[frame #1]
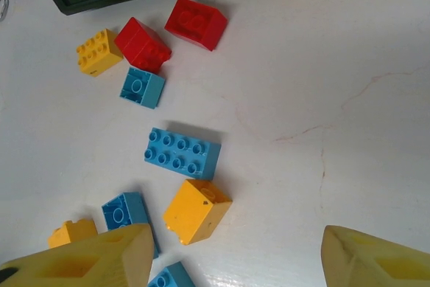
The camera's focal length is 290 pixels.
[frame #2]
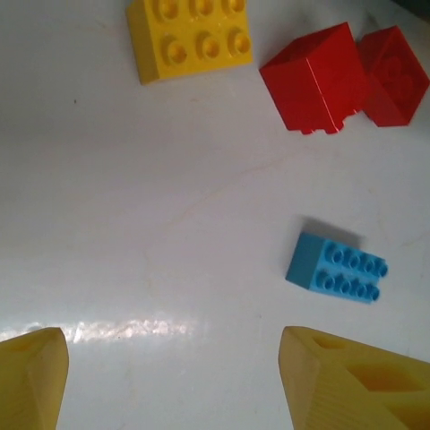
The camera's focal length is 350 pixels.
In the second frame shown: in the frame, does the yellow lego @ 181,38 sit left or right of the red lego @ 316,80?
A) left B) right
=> A
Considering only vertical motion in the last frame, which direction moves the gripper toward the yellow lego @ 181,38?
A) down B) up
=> B
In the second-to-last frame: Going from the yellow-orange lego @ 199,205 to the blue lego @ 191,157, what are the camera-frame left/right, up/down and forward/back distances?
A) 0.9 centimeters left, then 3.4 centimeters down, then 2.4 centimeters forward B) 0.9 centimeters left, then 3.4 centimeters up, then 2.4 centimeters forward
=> B
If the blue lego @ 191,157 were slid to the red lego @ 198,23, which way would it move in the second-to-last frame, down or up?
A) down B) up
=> B
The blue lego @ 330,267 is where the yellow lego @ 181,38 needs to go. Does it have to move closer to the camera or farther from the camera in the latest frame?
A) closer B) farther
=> B
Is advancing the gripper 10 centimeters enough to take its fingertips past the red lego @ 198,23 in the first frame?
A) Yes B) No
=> B
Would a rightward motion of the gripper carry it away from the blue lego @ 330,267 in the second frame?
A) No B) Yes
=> A
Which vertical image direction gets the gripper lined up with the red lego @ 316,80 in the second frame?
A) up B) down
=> A
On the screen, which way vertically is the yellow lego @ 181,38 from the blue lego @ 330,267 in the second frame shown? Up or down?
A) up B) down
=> A
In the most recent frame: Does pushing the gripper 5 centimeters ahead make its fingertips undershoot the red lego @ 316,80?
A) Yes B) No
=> A
